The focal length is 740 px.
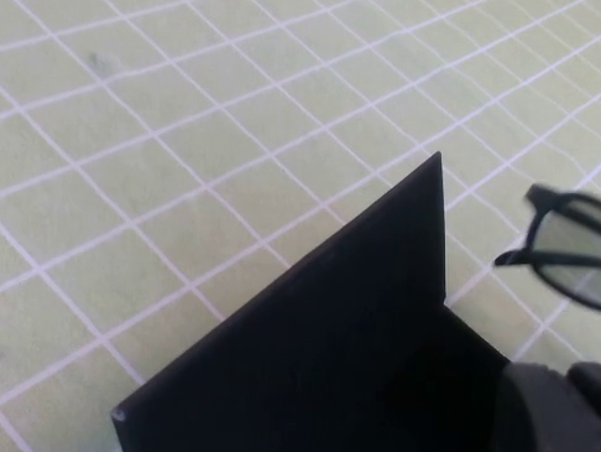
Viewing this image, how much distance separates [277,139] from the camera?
40.1 cm

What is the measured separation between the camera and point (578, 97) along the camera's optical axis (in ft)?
1.795

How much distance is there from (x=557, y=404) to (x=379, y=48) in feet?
1.375

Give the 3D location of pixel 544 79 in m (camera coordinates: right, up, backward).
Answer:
(0.174, 0.104, -0.549)

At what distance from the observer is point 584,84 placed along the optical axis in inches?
22.16

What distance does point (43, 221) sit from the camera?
0.311m

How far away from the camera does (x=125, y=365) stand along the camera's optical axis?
0.281m

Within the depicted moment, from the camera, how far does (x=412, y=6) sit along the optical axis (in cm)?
55.2

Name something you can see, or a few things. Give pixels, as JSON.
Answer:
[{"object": "lid", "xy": [302, 365]}]

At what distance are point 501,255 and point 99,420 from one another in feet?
0.749

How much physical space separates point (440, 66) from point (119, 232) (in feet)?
0.915

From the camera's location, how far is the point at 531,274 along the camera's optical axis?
40.6cm

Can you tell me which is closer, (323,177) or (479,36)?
(323,177)

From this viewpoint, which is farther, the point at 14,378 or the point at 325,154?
the point at 325,154

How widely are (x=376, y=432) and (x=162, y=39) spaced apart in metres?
0.252

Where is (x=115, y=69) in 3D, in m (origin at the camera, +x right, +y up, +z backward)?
(-0.097, 0.082, -0.394)

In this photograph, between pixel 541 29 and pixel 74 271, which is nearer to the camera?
pixel 74 271

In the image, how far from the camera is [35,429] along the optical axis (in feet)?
0.829
